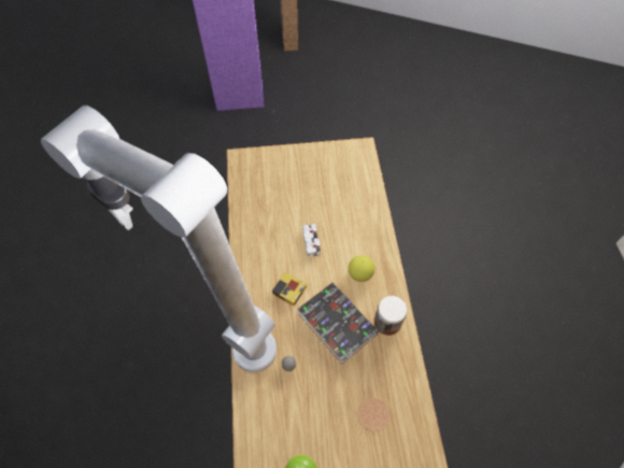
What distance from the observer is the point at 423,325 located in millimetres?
2152

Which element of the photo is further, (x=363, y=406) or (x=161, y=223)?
(x=363, y=406)

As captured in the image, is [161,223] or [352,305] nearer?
[161,223]

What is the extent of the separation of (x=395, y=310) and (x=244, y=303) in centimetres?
46.2

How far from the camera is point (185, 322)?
2153 millimetres

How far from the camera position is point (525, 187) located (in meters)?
2.544

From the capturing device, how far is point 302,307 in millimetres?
1414

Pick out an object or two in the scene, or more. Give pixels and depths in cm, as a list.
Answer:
- jar (390, 315): 132.4 cm
- book (337, 323): 138.9 cm
- box (289, 288): 145.1 cm

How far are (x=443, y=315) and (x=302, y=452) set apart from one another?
44.45 inches

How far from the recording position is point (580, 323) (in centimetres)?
216.2

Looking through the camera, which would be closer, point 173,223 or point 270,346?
point 173,223

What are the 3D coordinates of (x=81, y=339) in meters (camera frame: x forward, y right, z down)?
(2.109, -1.011, 0.462)

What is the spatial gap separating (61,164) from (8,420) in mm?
1519

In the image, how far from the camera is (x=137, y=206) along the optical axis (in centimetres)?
247.7

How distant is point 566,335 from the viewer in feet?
6.999

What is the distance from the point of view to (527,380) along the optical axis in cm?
203.1

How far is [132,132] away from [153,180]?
2.156m

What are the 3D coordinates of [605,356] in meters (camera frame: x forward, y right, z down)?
(2.085, 1.233, 0.517)
